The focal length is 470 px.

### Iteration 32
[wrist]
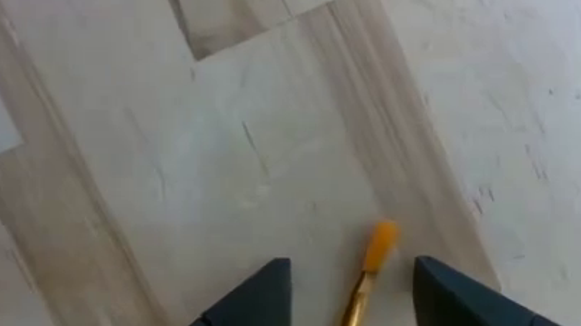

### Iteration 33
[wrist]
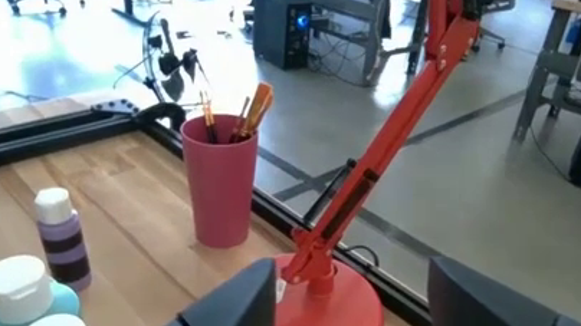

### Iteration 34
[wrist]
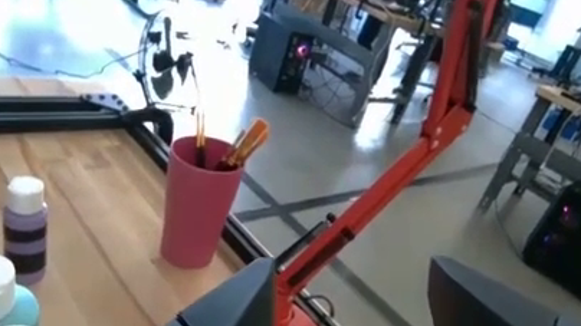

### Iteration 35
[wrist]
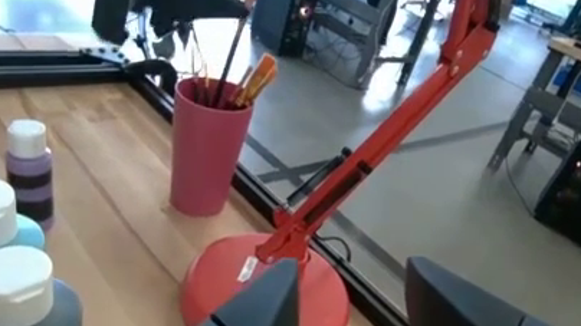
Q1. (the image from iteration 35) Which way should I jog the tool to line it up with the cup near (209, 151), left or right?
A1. Looks like left.

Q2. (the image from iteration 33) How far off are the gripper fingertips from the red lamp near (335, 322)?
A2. About 30.5 centimeters straight-line.

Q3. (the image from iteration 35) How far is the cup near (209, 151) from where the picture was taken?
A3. That's 44.9 centimeters.

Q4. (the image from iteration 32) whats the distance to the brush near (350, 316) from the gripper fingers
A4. Close to 0.9 centimeters.

